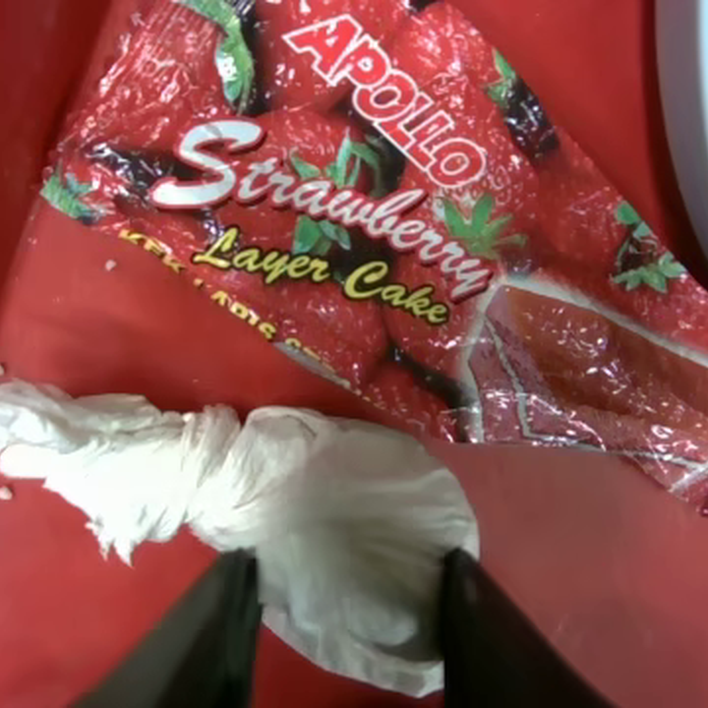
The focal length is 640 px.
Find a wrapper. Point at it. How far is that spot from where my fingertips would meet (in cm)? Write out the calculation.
Where the fingertips would meet: pixel (345, 581), depth ≈ 9.5 cm
Wrapper: pixel (313, 146), depth ≈ 9.4 cm
Forward = object depth - fingertip depth = 9.4 - 9.5 = -0.1 cm
Right of the fingertips ≈ -0.5 cm
Down from the fingertips ≈ -6.4 cm
Total distance = √(forward² + right² + down²) = √((-0.1)² + (-0.5)² + (-6.4)²) = 6.4 cm
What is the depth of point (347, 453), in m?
0.097
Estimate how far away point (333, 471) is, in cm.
9.5
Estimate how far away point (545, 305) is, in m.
0.107
